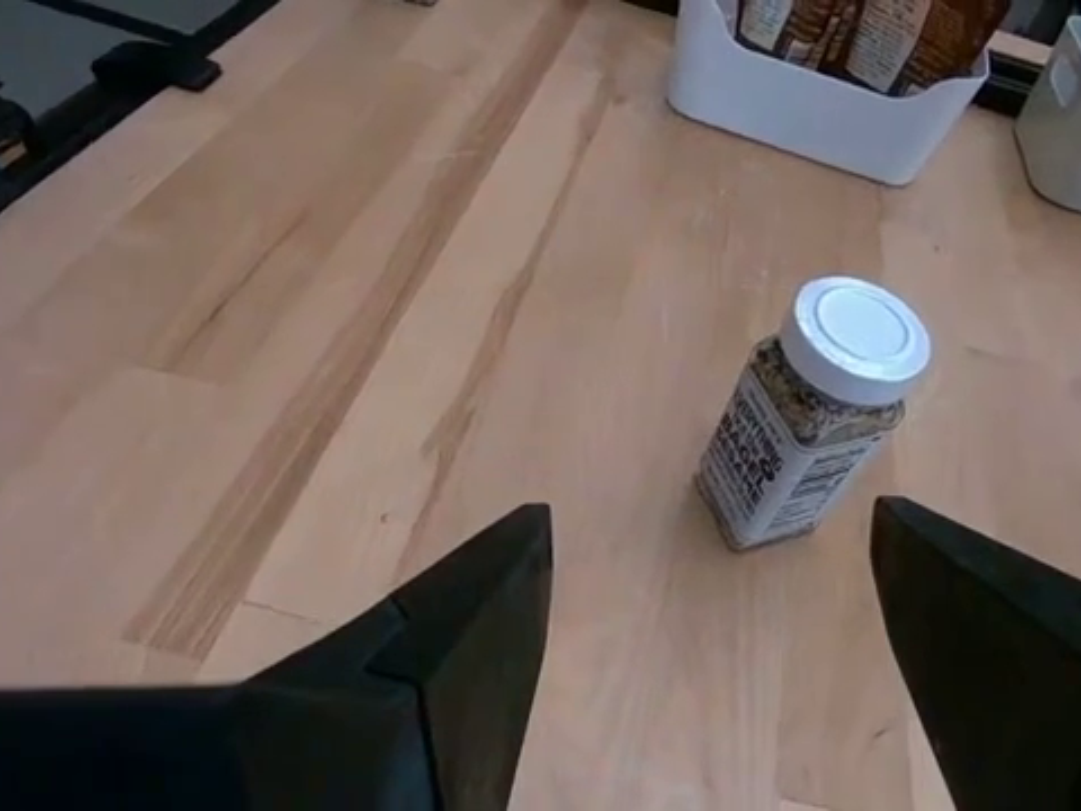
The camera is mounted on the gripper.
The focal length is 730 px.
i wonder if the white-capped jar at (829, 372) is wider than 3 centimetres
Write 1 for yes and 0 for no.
1
